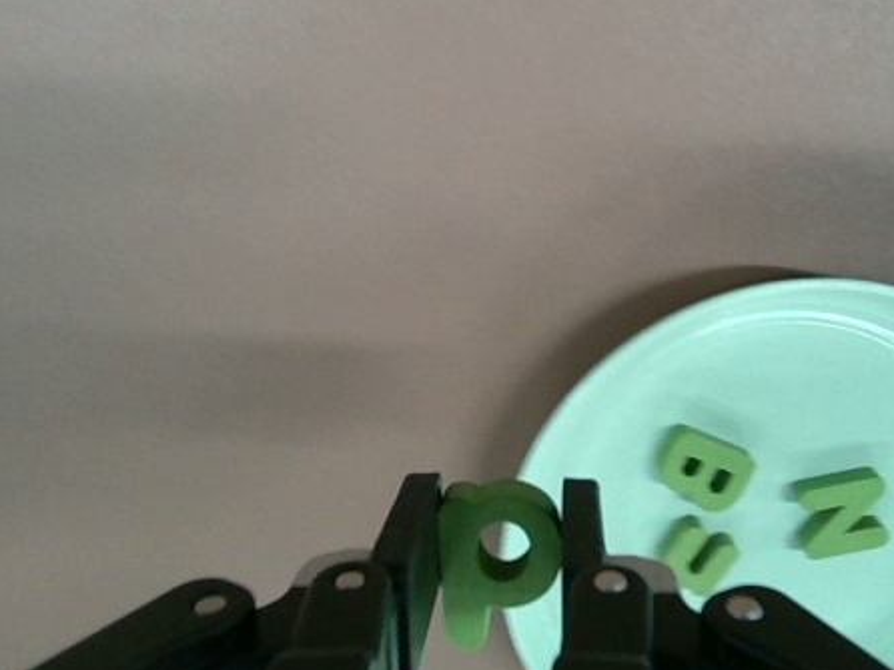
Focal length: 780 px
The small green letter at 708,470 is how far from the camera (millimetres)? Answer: It's 267 millimetres away.
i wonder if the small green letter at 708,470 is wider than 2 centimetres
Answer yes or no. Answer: Yes.
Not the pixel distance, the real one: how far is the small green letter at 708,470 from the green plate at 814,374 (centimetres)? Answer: roughly 5.0 centimetres
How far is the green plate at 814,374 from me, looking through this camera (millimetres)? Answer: It's about 269 millimetres away.
